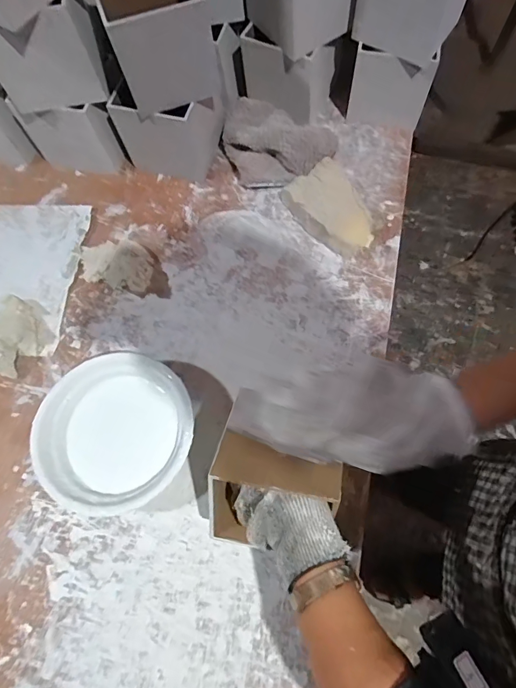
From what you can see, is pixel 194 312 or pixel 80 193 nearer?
pixel 194 312

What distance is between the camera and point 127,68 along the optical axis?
1.600 ft

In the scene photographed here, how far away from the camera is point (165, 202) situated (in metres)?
0.632

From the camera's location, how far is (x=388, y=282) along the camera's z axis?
552mm

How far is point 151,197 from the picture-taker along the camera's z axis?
0.636m

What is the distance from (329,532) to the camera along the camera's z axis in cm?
32.1

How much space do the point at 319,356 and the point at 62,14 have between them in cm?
48.1

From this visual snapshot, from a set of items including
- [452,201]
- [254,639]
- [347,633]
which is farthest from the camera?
[452,201]

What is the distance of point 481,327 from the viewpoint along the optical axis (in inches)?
49.12

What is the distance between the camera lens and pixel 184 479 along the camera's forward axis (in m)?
0.483

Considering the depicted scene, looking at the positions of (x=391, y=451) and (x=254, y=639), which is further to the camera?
(x=254, y=639)

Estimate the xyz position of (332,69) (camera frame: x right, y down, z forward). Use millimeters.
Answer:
(115, -415, 626)

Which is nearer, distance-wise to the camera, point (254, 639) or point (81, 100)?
point (254, 639)

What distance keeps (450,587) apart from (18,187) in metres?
0.871

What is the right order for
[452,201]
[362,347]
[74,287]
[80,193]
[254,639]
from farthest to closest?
1. [452,201]
2. [80,193]
3. [74,287]
4. [362,347]
5. [254,639]

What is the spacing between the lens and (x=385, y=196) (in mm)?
596

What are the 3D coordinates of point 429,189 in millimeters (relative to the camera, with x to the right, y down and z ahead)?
(611, -547, 1427)

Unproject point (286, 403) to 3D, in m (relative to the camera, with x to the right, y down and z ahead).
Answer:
(0.027, 0.055, 0.374)

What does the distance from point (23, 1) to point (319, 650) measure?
2.144 ft

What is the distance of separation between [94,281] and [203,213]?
182 mm

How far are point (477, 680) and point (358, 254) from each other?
1.525 feet

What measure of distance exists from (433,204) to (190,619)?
4.810 ft

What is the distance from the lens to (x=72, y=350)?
1.823ft
